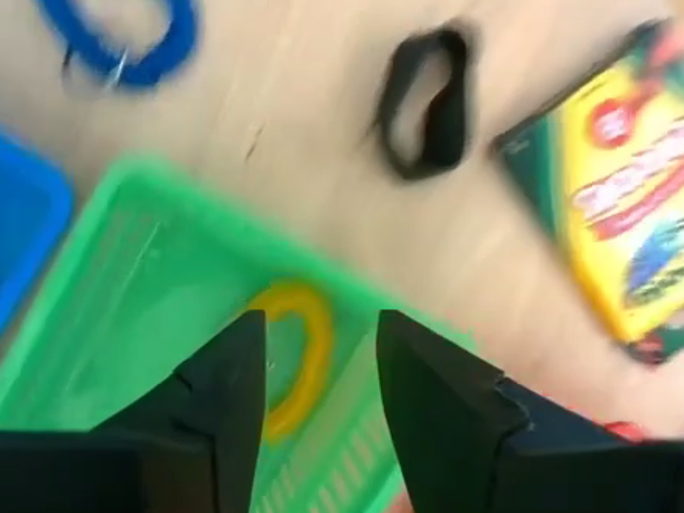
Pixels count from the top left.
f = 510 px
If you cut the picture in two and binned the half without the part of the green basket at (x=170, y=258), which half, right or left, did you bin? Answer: right
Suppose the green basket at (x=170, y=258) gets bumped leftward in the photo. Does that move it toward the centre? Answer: no
